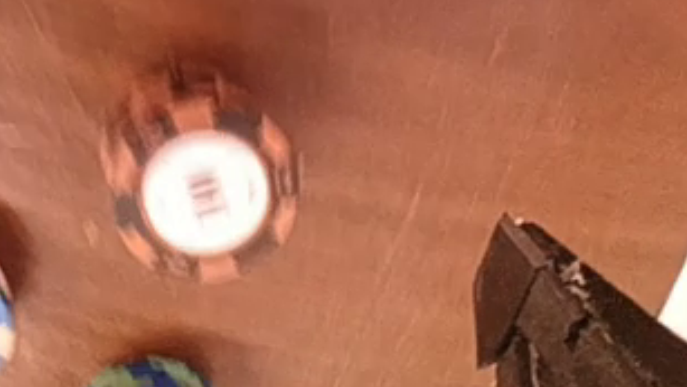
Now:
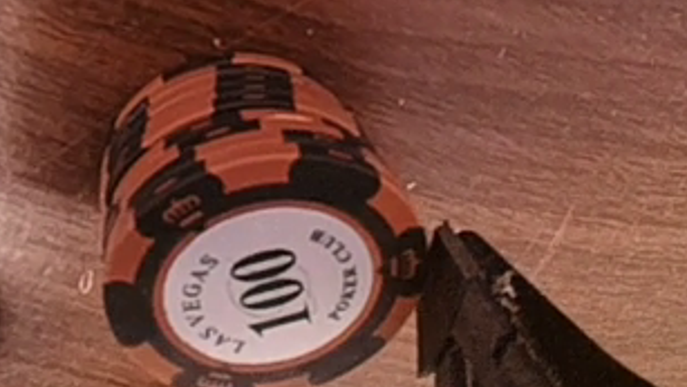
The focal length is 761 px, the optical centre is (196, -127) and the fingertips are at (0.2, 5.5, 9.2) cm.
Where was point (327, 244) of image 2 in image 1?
[238, 168]
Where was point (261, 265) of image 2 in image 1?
[200, 179]
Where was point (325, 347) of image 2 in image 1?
[242, 239]
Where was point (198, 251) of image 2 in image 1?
[164, 171]
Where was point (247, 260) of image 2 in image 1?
[192, 176]
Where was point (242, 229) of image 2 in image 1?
[189, 157]
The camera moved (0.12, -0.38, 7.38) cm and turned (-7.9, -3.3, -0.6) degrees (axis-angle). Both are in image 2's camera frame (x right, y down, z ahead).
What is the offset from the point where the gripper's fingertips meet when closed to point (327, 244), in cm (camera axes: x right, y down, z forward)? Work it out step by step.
Same point in image 1: (238, 168)
Lens distortion: noticeable, but triangulation still works here
Corrected for the turn = (238, 168) rotated by (7.9, 3.3, 0.6) degrees = (277, 54)
Parallax in y = 54 - 244 = -190 px
Pixels from centre = 54 - (-127) = 181 px
Depth = (focal length × move down - pixels from centre × move ahead) / parallax = (761 × (-0.38) - 181 × 7.38) / (-190) = (-289.18 - 1335.78) / (-190) = -1624.96 / (-190) = 8.6 cm
Right of the camera ≈ 1.6 cm
Down from the camera ≈ 4.6 cm
From the fingertips = (right, down, depth) - fingertips = (1.6, 4.6, 8.6) - (0.2, 5.5, 9.2) = (1.4, -0.9, -0.6) cm
Between the fingers? yes
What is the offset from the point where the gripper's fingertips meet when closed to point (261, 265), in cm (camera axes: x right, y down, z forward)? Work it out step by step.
Same point in image 1: (200, 179)
Lens distortion: noticeable, but triangulation still works here
Corrected for the turn = (200, 179) rotated by (7.9, 3.3, 0.6) degrees = (240, 63)
Parallax in y = 63 - 265 = -202 px
Pixels from centre = 63 - (-127) = 190 px
Depth = (focal length × move down - pixels from centre × move ahead) / parallax = (761 × (-0.38) - 190 × 7.38) / (-202) = (-289.18 - 1402.2) / (-202) = -1691.38 / (-202) = 8.4 cm
Right of the camera ≈ 0.8 cm
Down from the camera ≈ 4.8 cm
From the fingertips = (right, down, depth) - fingertips = (0.8, 4.8, 8.4) - (0.2, 5.5, 9.2) = (0.6, -0.7, -0.8) cm
Between the fingers? yes
